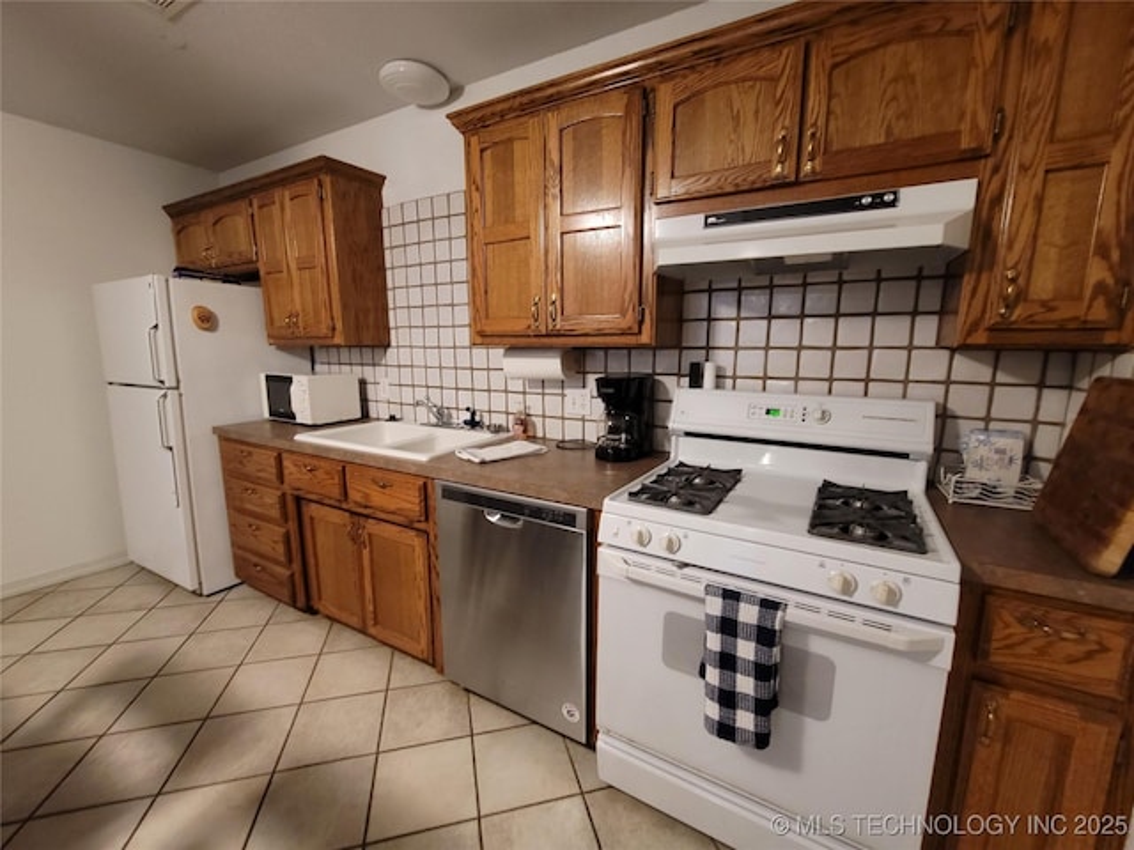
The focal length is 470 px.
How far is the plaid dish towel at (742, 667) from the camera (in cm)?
109.8
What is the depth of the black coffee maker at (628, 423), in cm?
177.2
